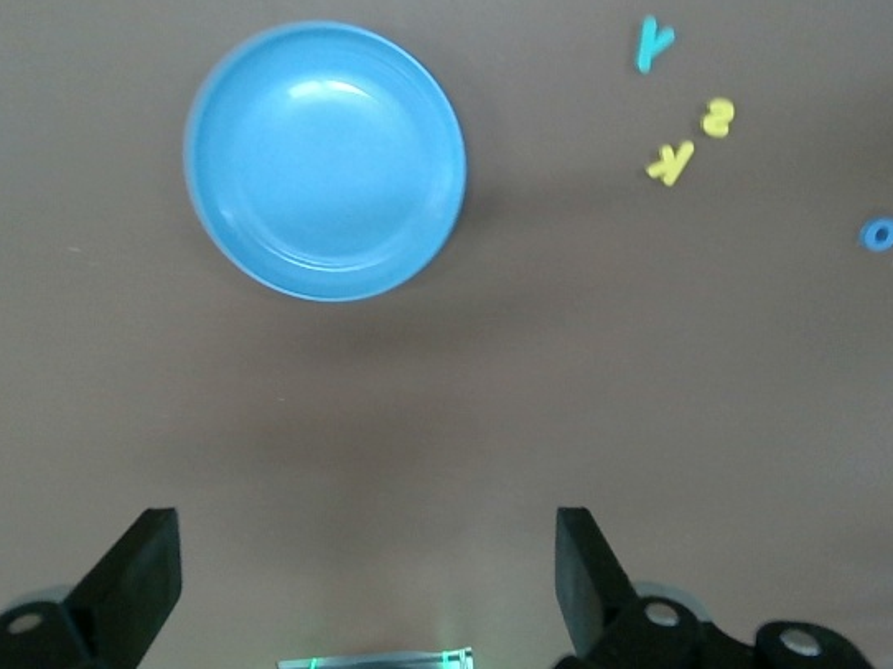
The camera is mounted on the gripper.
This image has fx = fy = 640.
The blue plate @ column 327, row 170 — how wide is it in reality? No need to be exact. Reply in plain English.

The blue plate @ column 327, row 170: about 20cm.

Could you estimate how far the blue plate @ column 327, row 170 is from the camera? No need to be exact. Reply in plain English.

Roughly 47cm.

